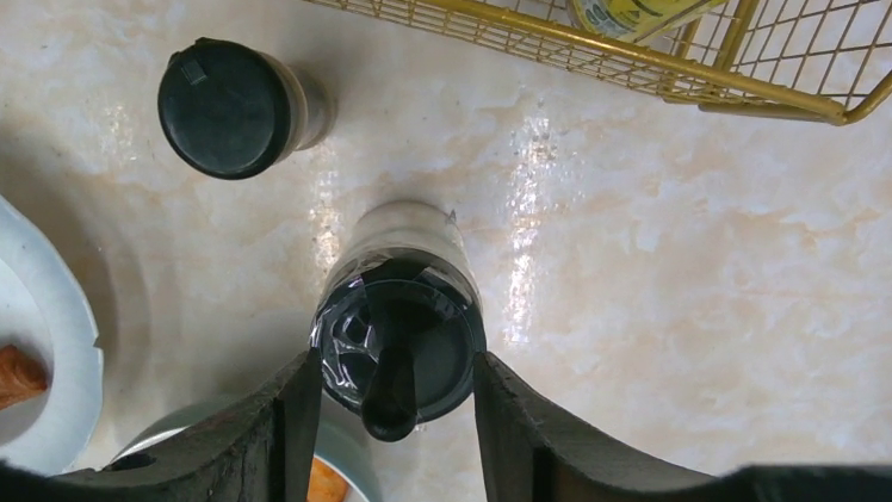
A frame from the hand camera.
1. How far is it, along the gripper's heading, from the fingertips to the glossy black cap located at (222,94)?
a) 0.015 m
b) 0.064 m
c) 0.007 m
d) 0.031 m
b
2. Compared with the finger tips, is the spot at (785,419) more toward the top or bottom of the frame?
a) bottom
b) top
a
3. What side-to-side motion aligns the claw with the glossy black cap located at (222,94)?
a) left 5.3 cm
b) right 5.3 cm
a
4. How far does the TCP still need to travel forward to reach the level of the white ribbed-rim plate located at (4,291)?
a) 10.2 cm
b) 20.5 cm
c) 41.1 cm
a
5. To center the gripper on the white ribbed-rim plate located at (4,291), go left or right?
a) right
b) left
b
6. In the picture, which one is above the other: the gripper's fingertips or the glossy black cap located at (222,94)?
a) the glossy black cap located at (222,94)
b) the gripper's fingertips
a
